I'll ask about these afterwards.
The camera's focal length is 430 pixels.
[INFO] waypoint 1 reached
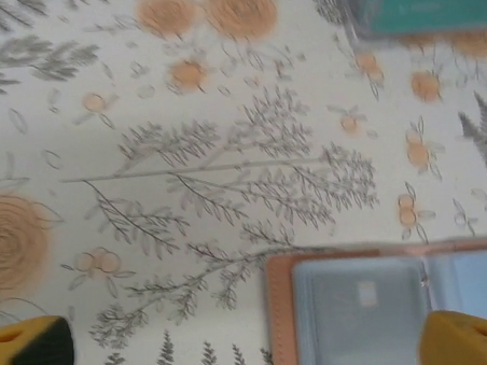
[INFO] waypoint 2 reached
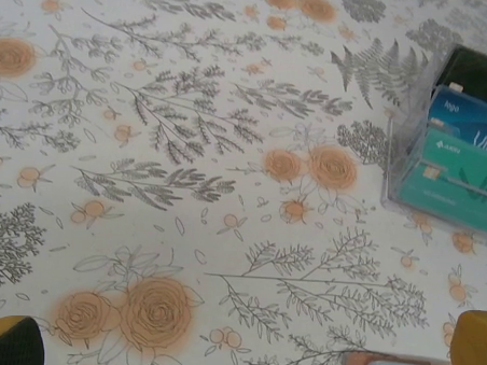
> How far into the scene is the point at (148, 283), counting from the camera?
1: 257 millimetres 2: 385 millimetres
1
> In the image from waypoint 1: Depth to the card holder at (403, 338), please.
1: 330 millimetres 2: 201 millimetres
2
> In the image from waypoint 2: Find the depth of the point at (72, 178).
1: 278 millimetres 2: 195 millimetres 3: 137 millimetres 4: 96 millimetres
1
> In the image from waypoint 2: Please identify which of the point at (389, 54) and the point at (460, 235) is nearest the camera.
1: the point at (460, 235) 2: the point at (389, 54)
1
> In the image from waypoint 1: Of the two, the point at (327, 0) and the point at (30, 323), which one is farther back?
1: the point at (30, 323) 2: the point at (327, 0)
2
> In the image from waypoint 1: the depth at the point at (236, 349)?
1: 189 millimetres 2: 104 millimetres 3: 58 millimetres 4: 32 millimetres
1
